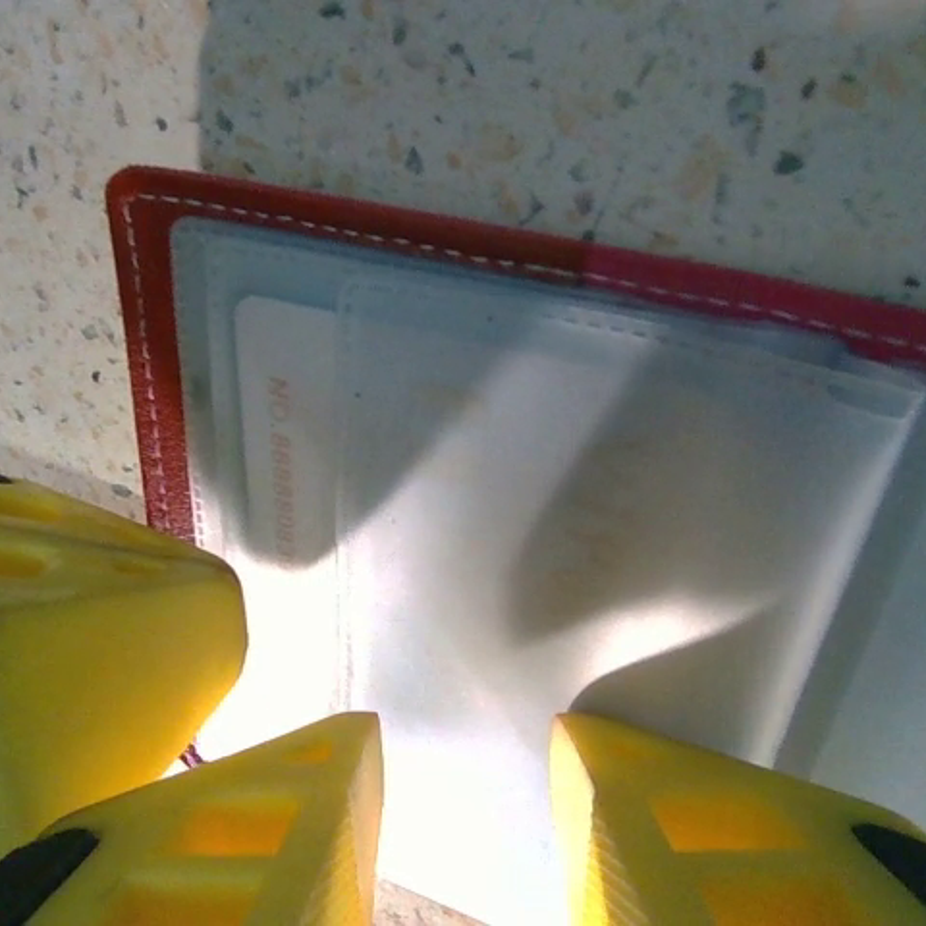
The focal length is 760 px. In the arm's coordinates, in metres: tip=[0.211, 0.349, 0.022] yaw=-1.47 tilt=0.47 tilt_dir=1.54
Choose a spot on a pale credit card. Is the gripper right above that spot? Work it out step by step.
Pale credit card: at (288, 435)
Going straight down, the gripper lands at: (498, 708)
Offset right in the image ≈ -0.029 m
Offset up in the image ≈ 0.035 m
Image right, in the arm's axes = (cos(yaw), sin(yaw)) = (cos(-1.47), sin(-1.47)) = (0.101, -0.995)
Image up, in the arm's axes = (-sin(yaw), cos(yaw)) = (0.995, 0.101)
Move = offset right * image right + offset up * image up = -0.029 * (0.101, -0.995) + 0.035 * (0.995, 0.101) = (0.032, 0.032) m
Goal = tip + move = (0.211, 0.349) + (0.032, 0.032) = (0.243, 0.381) m
Length of the move = sqrt(0.032^2 + 0.032^2) = 0.045 m
Lined up (within 0.02 m)? 0.045 >= 0.02, so no
